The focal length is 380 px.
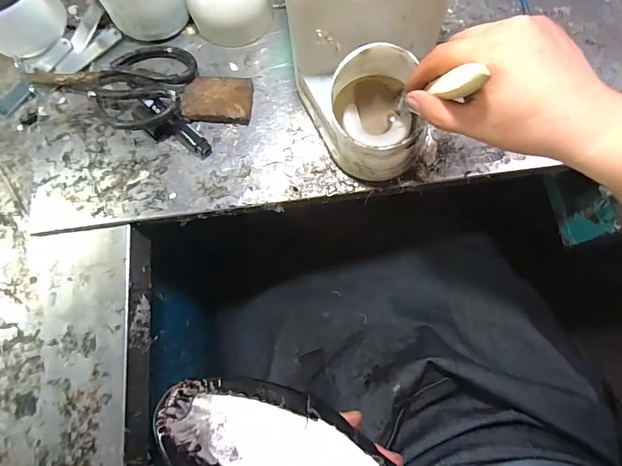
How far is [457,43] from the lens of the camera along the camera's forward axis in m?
0.23

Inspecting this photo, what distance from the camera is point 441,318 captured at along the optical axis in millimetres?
492

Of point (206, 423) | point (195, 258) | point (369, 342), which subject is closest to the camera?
point (206, 423)

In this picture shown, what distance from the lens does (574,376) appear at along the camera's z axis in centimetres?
41.1

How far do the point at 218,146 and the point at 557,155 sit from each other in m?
0.31

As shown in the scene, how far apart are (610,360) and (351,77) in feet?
3.68

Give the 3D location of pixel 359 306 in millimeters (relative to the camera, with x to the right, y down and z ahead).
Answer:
(74, 107, 557)

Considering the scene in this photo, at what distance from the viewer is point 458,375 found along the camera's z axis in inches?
16.04

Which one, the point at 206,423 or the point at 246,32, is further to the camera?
the point at 246,32

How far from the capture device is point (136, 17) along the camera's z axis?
1.311 feet

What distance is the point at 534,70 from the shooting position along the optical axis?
0.21 meters

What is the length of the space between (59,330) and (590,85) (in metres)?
0.47

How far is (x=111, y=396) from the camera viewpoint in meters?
0.37

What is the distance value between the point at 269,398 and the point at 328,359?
0.28 meters

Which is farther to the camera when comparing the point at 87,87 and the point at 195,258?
the point at 195,258

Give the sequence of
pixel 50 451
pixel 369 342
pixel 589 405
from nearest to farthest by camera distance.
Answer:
pixel 50 451 < pixel 589 405 < pixel 369 342

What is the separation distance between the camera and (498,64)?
0.21 m

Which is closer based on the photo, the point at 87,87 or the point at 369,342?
the point at 87,87

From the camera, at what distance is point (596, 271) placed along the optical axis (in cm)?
98.0

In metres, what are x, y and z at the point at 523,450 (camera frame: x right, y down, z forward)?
(0.219, 0.222, 0.378)

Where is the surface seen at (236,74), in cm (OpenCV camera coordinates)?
(-8.0, -17.7, 42.0)

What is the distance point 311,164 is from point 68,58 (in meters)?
0.31
